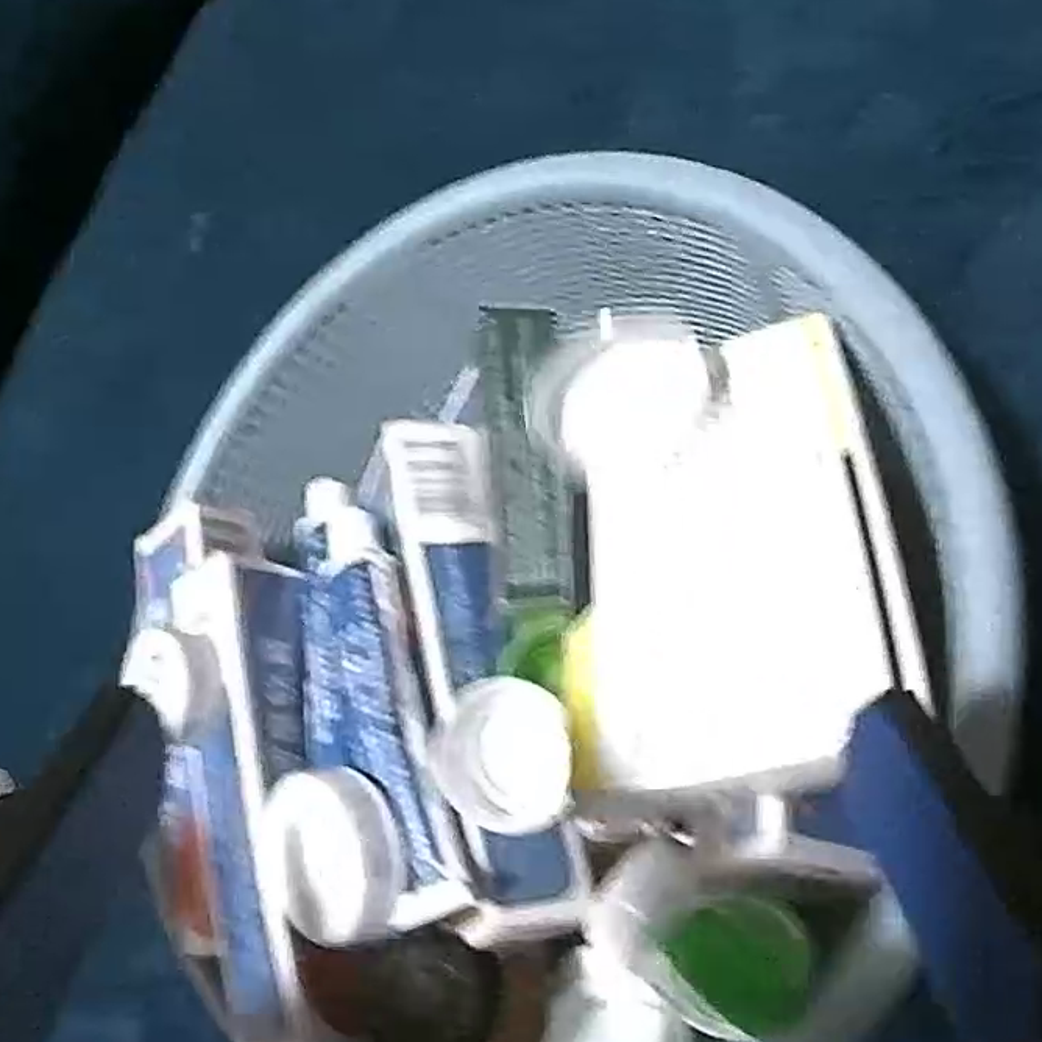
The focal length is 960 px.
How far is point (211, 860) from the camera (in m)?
0.21
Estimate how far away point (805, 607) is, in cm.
16.3
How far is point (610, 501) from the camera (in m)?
0.20
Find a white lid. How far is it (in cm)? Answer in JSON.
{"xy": [329, 815], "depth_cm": 18.8}
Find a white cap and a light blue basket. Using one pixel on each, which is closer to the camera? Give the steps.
White cap: pixel (503, 758), depth ≈ 17.7 cm
Light blue basket: pixel (581, 237), depth ≈ 24.6 cm
Comparison: 17.7 < 24.6
Answer: white cap
